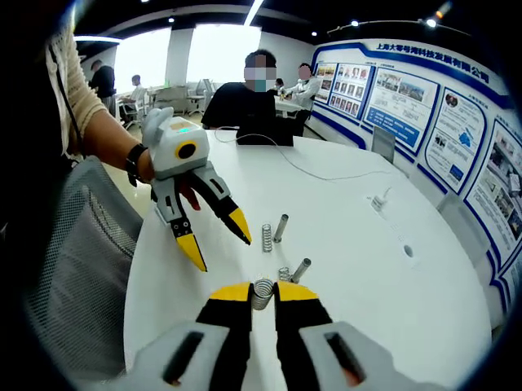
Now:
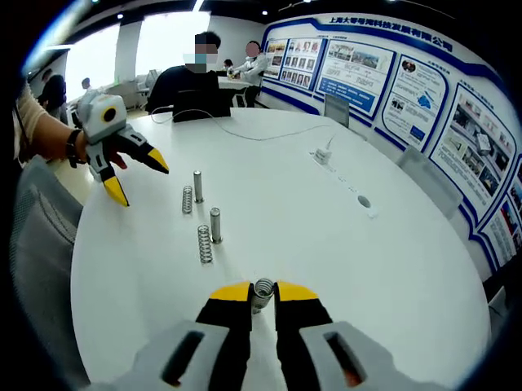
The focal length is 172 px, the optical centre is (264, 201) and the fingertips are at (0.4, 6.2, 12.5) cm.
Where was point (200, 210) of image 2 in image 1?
[279, 250]
